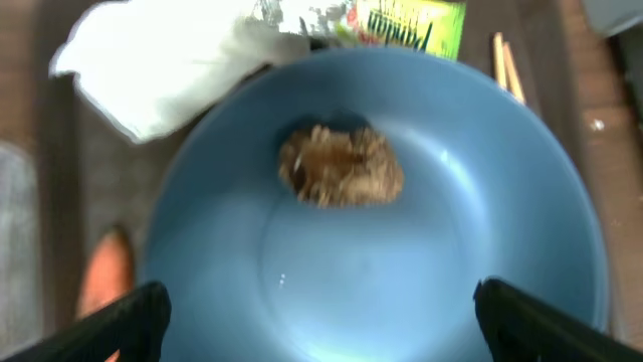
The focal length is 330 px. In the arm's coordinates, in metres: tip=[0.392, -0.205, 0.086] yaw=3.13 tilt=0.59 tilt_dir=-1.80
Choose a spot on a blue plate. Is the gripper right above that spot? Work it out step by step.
Blue plate: at (302, 283)
Going straight down, the gripper lands at: (300, 262)
Error right in the picture: about 0.002 m
Error up in the picture: about -0.011 m
Picture right, in the arm's axes = (cos(yaw), sin(yaw)) = (cos(3.13), sin(3.13)) = (-1.000, 0.012)
Picture up, in the arm's axes = (-sin(yaw), cos(yaw)) = (-0.012, -1.000)
Move = error right * picture right + error up * picture up = 0.002 * (-1.000, 0.012) + (-0.011) * (-0.012, -1.000) = (-0.002, 0.011) m
Goal = tip + move = (0.392, -0.205) + (-0.002, 0.011) = (0.390, -0.194) m
Distance to move = sqrt((-0.002)^2 + 0.011^2) = 0.011 m
Lined up (within 0.02 m)? 0.011 < 0.02, so yes
